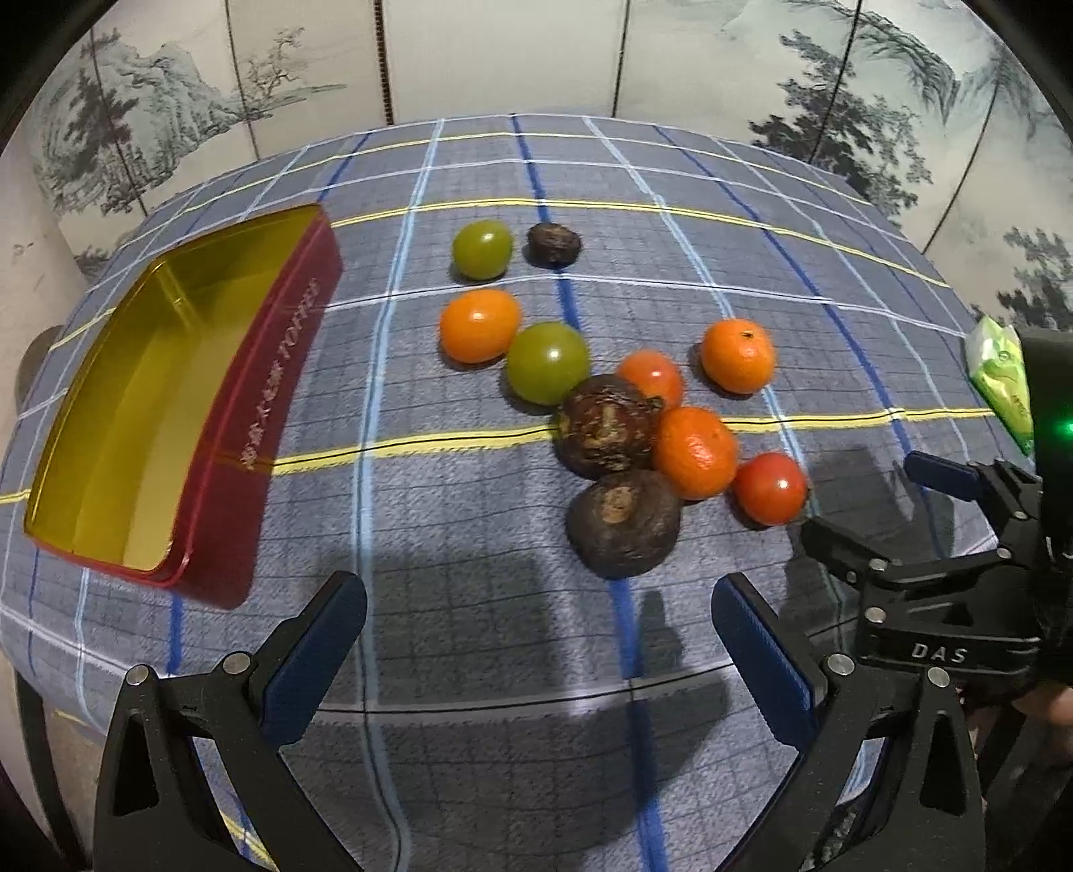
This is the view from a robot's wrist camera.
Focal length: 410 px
(1) How wide is the dark brown wrinkled fruit at pixel [624, 522], for grasping purposes? I need it in millimeters. A rough figure will do. Digits only.
Solution: 41
(2) please estimate depth for the dark brown wrinkled fruit at pixel [624, 522]
I need it in millimeters. A rough figure will do. Digits only.
Solution: 138
